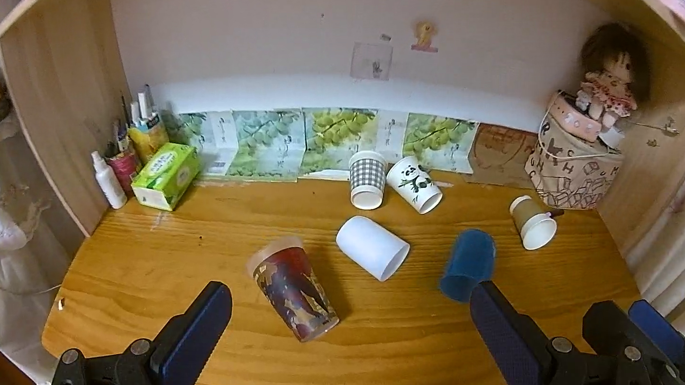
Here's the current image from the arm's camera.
Question: Ignoring the half of the frame that the patterned bag at <570, 171> is missing from, which half remains to look at, left or right?
Answer: right

Question: Would the brown cup at <280, 268> need a longer hook than the patterned cup at <367, 165> to pull it in to the camera?
Answer: no

Question: If the panda cup at <409, 180> were in the middle of the frame, which direction, right or left, would the camera turn to put the brown cup at <280, 268> there instead?
Answer: left

